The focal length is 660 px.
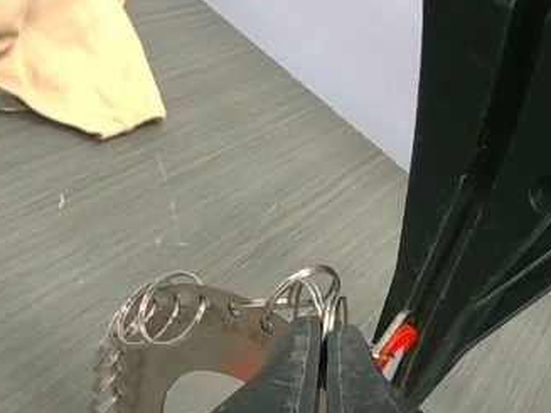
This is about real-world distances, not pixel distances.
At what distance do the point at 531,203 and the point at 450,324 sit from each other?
0.040m

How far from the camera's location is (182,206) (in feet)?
1.721

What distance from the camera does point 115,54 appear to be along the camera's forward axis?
0.602m

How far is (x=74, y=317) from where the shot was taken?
0.418 m

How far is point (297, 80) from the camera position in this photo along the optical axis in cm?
72.8

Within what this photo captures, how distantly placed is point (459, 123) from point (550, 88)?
25 millimetres

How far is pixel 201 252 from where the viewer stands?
49.8 cm

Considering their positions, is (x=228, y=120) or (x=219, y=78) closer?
(x=228, y=120)

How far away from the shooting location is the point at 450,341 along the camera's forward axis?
0.174m

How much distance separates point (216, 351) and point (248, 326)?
1.5 centimetres

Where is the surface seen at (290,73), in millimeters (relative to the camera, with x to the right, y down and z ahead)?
(19, -155, 792)

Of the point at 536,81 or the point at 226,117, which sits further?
the point at 226,117

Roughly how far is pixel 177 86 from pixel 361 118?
0.732 feet

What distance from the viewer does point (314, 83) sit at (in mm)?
777

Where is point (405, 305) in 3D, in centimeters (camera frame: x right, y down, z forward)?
(3.6, 2.7, 17.7)

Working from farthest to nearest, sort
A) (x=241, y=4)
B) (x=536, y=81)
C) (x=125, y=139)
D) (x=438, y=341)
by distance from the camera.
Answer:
(x=241, y=4), (x=125, y=139), (x=438, y=341), (x=536, y=81)

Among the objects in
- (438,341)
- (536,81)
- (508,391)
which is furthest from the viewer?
(508,391)

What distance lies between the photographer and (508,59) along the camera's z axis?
14.6 cm

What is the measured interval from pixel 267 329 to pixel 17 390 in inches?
9.73

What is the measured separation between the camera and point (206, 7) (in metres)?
0.762

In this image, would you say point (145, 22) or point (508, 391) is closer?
point (508, 391)

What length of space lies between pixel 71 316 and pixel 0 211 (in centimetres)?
9.3

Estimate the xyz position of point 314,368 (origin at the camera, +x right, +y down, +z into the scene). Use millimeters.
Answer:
(7, 28, 113)
